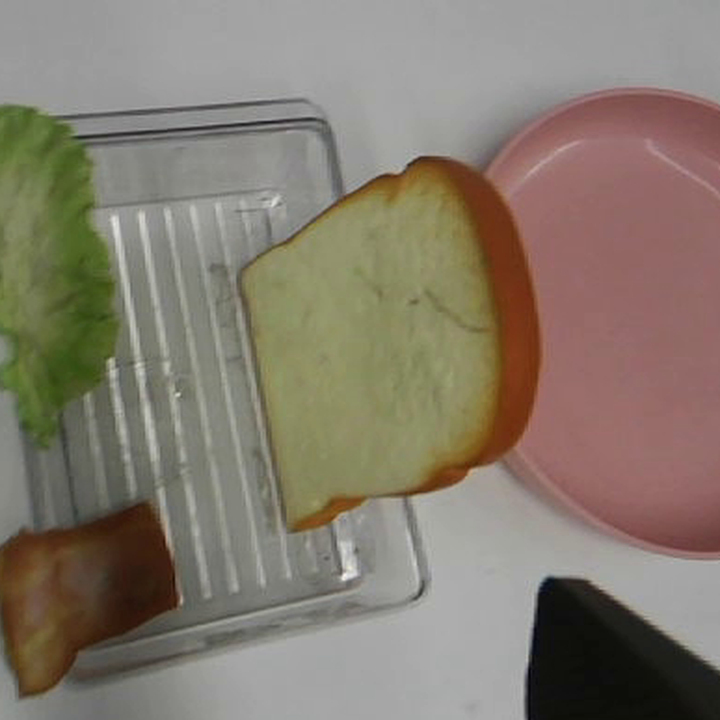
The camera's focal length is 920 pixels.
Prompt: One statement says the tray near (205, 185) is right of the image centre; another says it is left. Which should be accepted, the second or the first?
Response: the second

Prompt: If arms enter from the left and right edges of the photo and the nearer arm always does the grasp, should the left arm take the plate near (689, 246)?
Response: no

